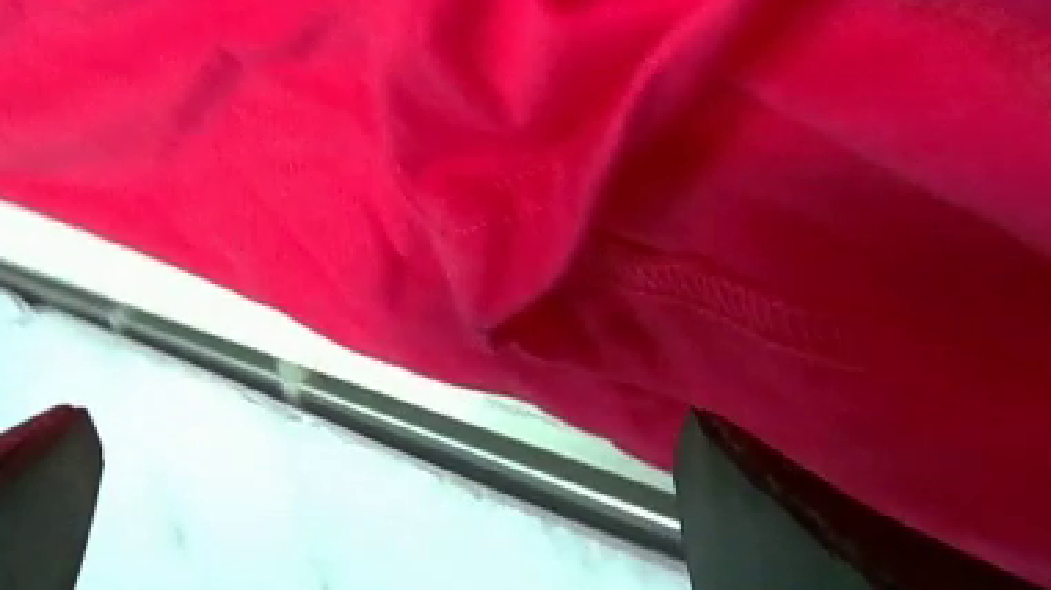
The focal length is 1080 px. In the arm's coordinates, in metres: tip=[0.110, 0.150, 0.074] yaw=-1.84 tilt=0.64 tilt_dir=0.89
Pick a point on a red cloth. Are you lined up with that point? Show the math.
Red cloth: pixel (782, 34)
Going straight down, the gripper lands at: (528, 295)
Gap right in the image: about 0.028 m
Gap up in the image: about 0.047 m
Image right, in the arm's axes = (cos(yaw), sin(yaw)) = (cos(-1.84), sin(-1.84)) = (-0.266, -0.964)
Image up, in the arm's axes = (-sin(yaw), cos(yaw)) = (0.964, -0.266)
Move = gap right * image right + gap up * image up = 0.028 * (-0.266, -0.964) + 0.047 * (0.964, -0.266) = (0.038, -0.039) m
Goal = tip + move = (0.110, 0.150) + (0.038, -0.039) = (0.148, 0.111) m
Length of the move = sqrt(0.038^2 + (-0.039)^2) = 0.054 m
Lined up (within 0.02 m)? 0.054 >= 0.02, so no
